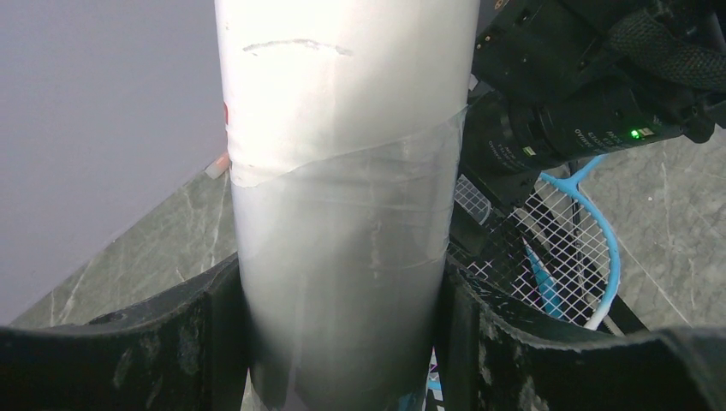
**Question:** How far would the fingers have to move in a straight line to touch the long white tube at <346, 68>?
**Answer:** About 8.7 cm

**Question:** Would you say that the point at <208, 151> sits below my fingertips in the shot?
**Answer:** No

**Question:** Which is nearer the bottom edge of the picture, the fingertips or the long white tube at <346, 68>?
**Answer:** The fingertips

